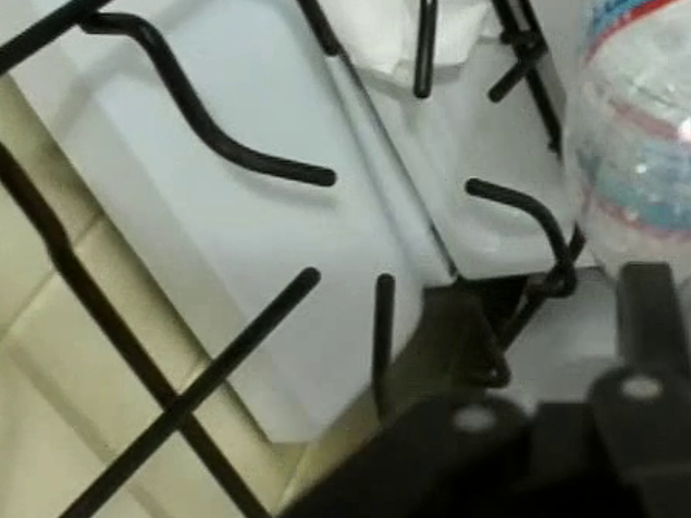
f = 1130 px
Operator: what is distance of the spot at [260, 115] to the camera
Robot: Approximately 49.7 cm.
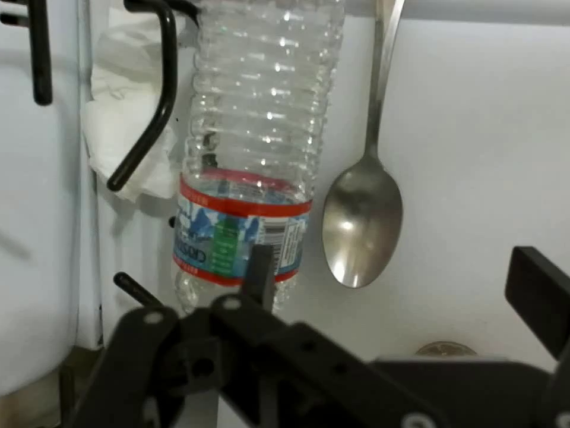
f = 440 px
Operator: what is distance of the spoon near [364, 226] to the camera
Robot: Approximately 21.9 cm.
